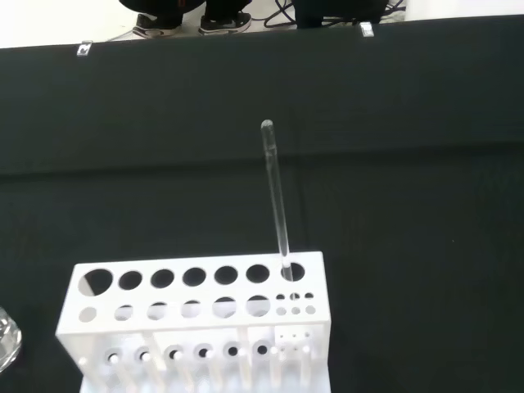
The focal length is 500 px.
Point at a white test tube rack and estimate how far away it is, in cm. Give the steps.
Location: (157, 351)
Edge pixels: (59, 322), (330, 322)
Apparent size = 330 - 59 = 271 px
Real size ≈ 22.7 cm
Distance from the camera = focal length × real size / apparent size = 500 × 22.7 / 271 = 41.9 cm
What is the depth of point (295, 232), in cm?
59.0
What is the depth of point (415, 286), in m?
0.532
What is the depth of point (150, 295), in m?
0.437
